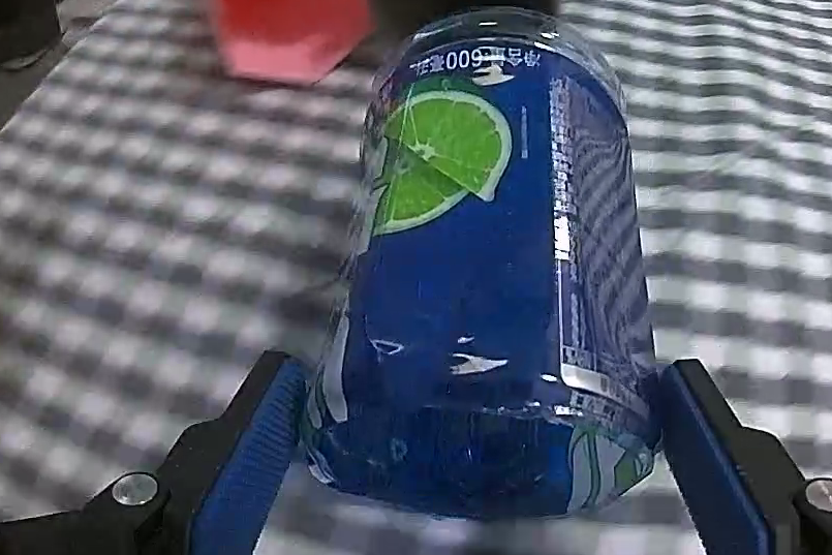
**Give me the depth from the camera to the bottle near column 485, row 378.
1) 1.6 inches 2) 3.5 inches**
2) 3.5 inches

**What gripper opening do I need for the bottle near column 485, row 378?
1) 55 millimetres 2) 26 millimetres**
1) 55 millimetres

